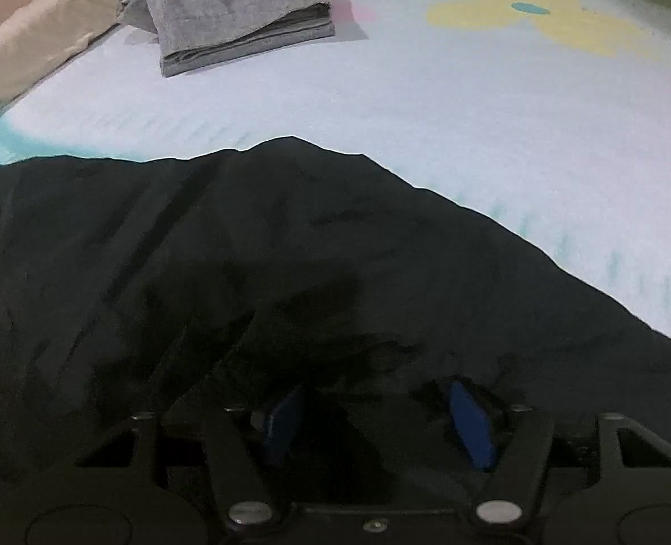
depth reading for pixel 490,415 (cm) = 9
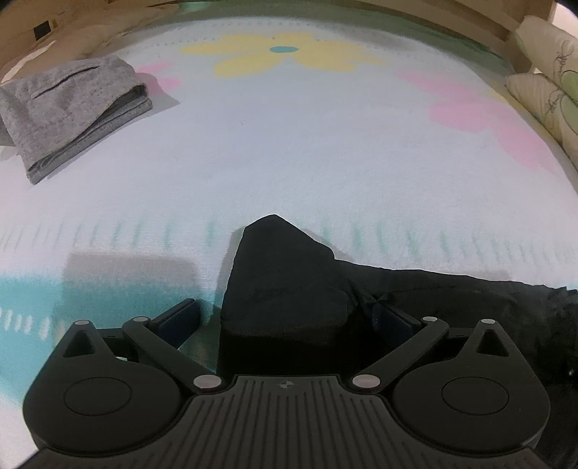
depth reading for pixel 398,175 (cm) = 21
